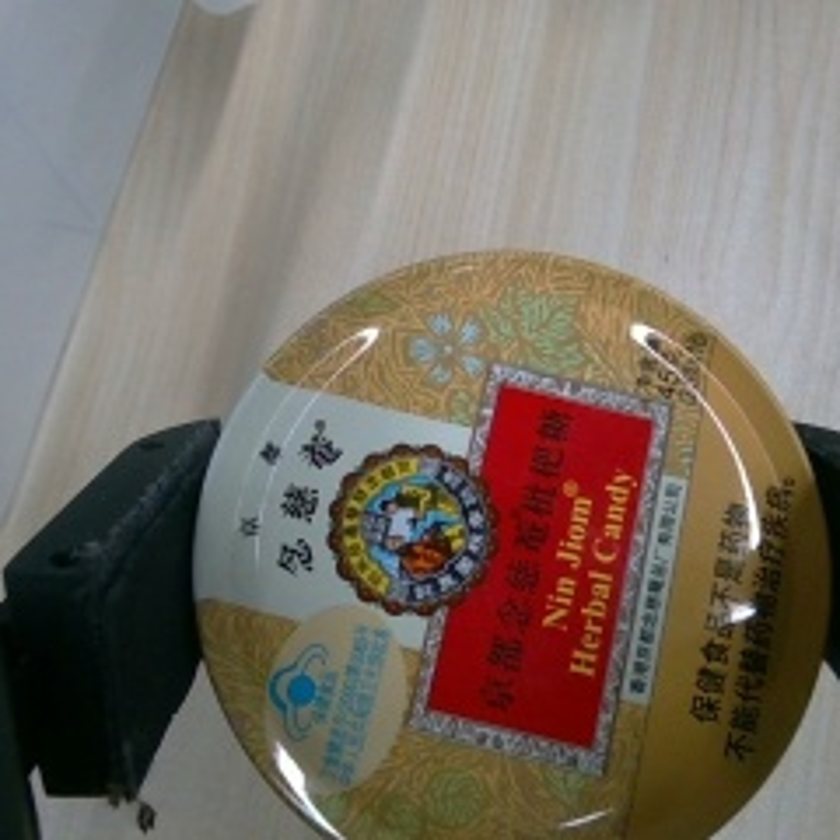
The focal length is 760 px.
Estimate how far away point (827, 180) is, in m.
0.197
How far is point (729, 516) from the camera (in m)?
0.078
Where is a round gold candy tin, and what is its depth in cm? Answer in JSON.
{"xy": [509, 551], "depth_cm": 7.8}
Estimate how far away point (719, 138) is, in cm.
19.8
